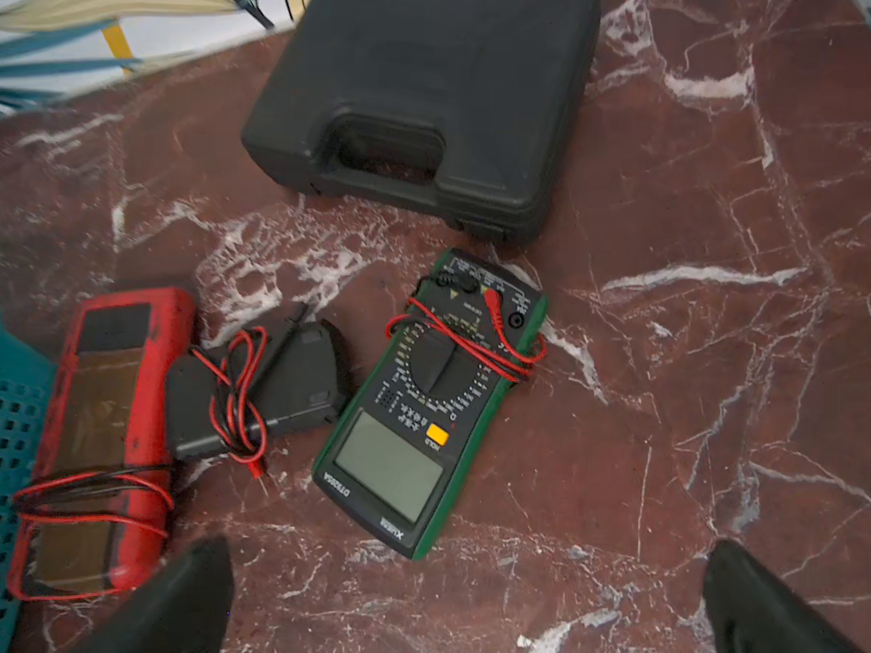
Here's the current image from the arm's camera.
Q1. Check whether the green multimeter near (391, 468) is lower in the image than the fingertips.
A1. No.

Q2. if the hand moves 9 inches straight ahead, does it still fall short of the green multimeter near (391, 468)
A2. No

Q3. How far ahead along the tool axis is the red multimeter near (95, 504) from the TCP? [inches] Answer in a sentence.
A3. Ignoring sideways offset, the red multimeter near (95, 504) is ahead of the fingertips along the gripper's axis by 6.0 inches.

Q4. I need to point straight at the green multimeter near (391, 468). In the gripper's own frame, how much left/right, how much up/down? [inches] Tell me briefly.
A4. The gripper should go 1.7 inches left and 5.5 inches down.

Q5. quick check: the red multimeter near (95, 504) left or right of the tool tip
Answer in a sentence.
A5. With the gripper as reference, the red multimeter near (95, 504) sits to the left.

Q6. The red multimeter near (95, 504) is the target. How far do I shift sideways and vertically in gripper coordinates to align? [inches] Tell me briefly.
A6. It's 9.1 inches left and 6.5 inches down.

